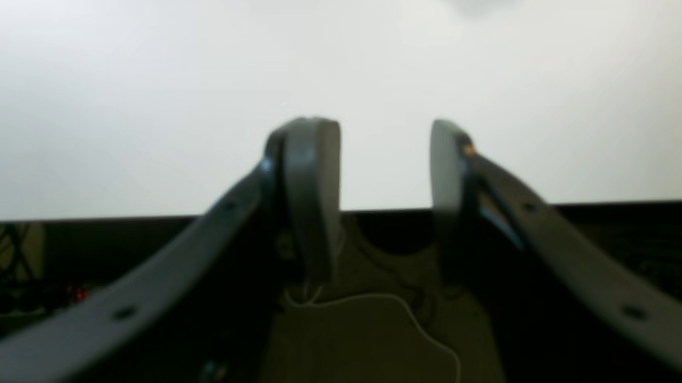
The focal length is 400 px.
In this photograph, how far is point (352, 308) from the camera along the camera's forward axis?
3.036 ft

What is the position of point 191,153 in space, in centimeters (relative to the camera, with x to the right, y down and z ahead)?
(-6.6, -1.7, 18.3)

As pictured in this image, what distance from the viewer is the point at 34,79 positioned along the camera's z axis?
177 millimetres

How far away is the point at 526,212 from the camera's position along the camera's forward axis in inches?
2.98

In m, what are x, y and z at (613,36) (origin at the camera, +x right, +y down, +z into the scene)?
(0.154, -0.088, 0.204)

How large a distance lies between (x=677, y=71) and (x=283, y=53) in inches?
8.81

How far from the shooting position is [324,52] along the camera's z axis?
18.9cm

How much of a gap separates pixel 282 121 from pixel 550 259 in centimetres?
14.5

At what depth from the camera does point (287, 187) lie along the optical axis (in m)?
0.086

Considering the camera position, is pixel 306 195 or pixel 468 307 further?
pixel 468 307

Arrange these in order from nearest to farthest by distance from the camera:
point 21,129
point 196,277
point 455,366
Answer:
point 196,277
point 21,129
point 455,366

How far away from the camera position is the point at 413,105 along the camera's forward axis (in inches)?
7.59

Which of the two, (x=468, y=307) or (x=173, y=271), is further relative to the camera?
(x=468, y=307)

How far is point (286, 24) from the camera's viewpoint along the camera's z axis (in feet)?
0.616

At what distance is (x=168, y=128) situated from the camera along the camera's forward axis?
0.598ft

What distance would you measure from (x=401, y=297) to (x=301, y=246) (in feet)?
2.937

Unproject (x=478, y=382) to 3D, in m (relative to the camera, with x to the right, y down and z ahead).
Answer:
(0.336, 0.467, 0.947)

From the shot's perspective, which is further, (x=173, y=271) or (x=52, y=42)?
(x=52, y=42)

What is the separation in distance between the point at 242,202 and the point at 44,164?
0.454 feet

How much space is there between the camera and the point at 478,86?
196 mm

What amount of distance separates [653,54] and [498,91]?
0.334 feet

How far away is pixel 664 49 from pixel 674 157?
0.064m

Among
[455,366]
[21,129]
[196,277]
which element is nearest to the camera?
[196,277]
